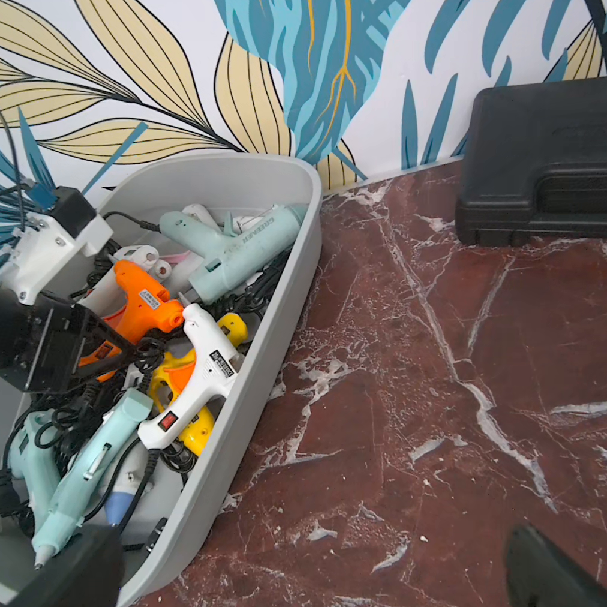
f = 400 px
Input: How much more forward travel do the fingers need to be level with the mint hot melt glue gun at pixel (242, 254)?
Output: 0.368m
Input: Measure the sideways offset of the white glue gun at pixel (218, 357) from the jaws.
Output: 0.090m to the left
Input: Give me the depth of the white glue gun at pixel (218, 357).
Output: 0.385m
Input: If the jaws kept going straight ahead, would they pass within 0.041m of the mint hot melt glue gun at pixel (242, 254)? (yes/no)
Output: no
